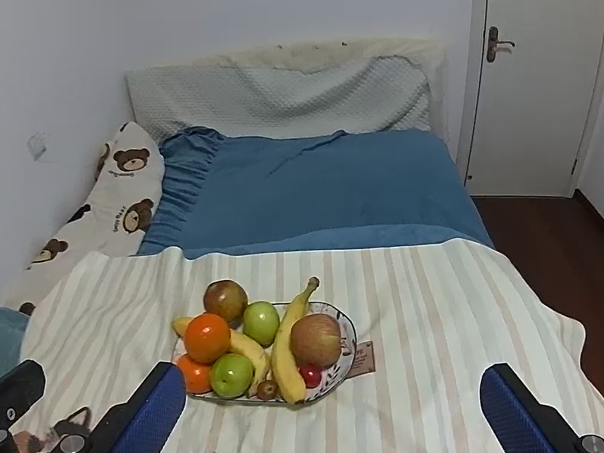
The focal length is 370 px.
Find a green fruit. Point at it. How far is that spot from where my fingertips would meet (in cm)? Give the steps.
Where the fingertips would meet: pixel (335, 361), depth ≈ 12.9 cm
Green fruit: pixel (260, 323), depth ≈ 48.1 cm
Ahead = object depth − fingertip depth = 48.1 − 12.9 = 35.2 cm
Right of the fingertips ≈ -9.7 cm
Down from the fingertips ≈ 4.9 cm
Distance = √(ahead² + right² + down²) = √(35.2² + (-9.7)² + 4.9²) = 36.8 cm
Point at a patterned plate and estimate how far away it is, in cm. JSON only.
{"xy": [335, 374], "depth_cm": 44.4}
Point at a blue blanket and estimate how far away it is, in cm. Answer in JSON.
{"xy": [381, 189], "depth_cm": 127.4}
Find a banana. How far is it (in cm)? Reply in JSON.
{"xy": [286, 374], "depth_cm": 42.1}
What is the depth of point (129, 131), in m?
1.331
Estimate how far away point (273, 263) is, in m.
0.594
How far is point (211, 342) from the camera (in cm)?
42.3
